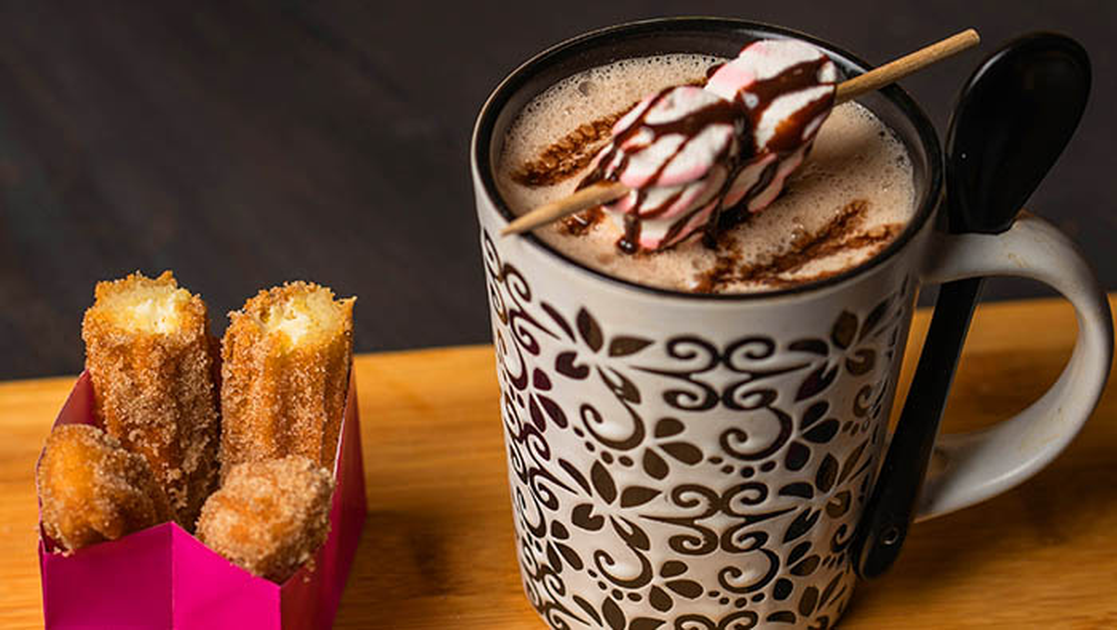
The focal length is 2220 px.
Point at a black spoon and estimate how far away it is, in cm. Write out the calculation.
Pixel: (978, 201)
Edge pixels: (864, 574), (1045, 34)
Apparent span = √((1045 − 864)² + (574 − 34)²) = 570 px
Real span ≈ 10.6 cm
Depth = focal length × real span ÷ apparent span = 2220 × 10.6 ÷ 570 = 41.3 cm
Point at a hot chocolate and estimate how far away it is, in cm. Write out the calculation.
Pixel: (747, 243)
Edge pixels: (501, 153), (907, 220)
Apparent span = √((907 − 501)² + (220 − 153)²) = 411 px
Real span ≈ 8.0 cm
Depth = focal length × real span ÷ apparent span = 2220 × 8.0 ÷ 411 = 43.2 cm
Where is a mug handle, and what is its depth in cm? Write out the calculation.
Pixel: (1060, 402)
Edge pixels: (993, 495), (1050, 224)
Apparent span = √((1050 − 993)² + (495 − 224)²) = 277 px
Real span ≈ 5.6 cm
Depth = focal length × real span ÷ apparent span = 2220 × 5.6 ÷ 277 = 44.9 cm
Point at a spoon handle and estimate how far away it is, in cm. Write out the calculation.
Pixel: (915, 434)
Edge pixels: (867, 578), (966, 281)
Apparent span = √((966 − 867)² + (578 − 281)²) = 313 px
Real span ≈ 6.4 cm
Depth = focal length × real span ÷ apparent span = 2220 × 6.4 ÷ 313 = 45.4 cm
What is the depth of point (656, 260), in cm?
41.6
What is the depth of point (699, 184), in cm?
40.3
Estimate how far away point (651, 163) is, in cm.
40.2
